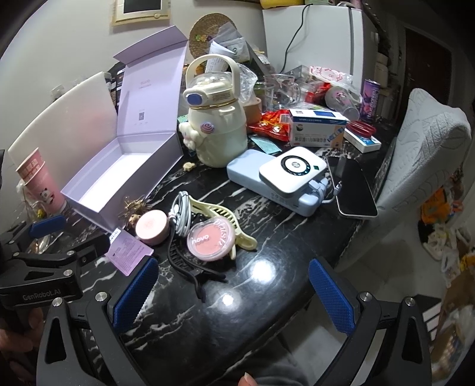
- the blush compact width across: 56 mm.
